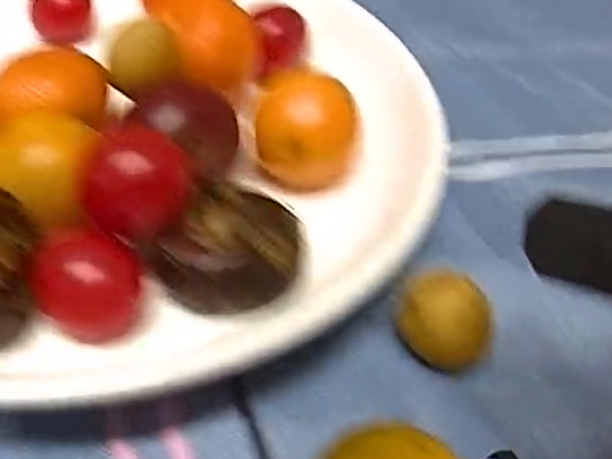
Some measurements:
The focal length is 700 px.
Would you need to subtract from the red tomato at 82,276's x-coordinate to reach the centre's x? Return JSON.
Answer: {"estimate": "no"}
Imagine arms parked at each side of the frame. Which arm, left or right, would need to stretch less to reach the red tomato at 82,276? Return JSON.
Answer: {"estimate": "left"}
